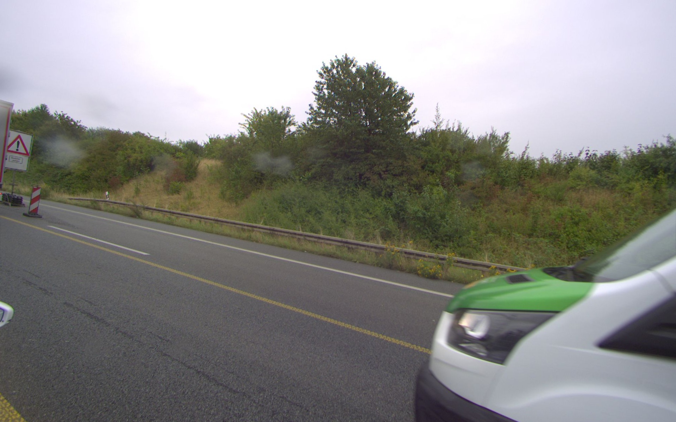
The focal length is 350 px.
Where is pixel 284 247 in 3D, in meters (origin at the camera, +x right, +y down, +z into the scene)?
(-2.43, 1.13, 15.33)

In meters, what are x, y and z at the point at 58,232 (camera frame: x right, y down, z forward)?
(-8.62, 0.36, 10.68)

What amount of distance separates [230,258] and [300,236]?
5693 millimetres

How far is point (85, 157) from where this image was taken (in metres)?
36.5

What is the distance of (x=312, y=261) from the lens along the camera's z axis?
11.7 metres

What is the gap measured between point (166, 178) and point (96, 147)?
1360cm

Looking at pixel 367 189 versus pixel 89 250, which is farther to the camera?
pixel 367 189

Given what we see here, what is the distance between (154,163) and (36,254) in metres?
33.0

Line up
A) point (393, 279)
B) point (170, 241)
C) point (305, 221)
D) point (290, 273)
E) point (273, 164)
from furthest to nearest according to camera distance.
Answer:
point (273, 164), point (305, 221), point (170, 241), point (393, 279), point (290, 273)

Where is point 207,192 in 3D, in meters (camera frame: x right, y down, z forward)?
(-10.94, -2.26, 28.77)

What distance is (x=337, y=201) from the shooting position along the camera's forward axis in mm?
21585

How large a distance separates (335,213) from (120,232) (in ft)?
34.3

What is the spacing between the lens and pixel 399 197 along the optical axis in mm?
18194

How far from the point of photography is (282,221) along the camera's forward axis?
1846cm

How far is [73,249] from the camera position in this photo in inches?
321

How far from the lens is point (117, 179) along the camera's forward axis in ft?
107

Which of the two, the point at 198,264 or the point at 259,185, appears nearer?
the point at 198,264

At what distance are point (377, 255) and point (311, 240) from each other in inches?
129

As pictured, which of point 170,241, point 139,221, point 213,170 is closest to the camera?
point 170,241

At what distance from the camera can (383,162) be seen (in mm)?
20834

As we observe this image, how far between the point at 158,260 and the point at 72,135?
52.3 m

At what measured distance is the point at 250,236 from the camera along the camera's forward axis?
16.5 metres

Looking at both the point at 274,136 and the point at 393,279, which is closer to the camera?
the point at 393,279
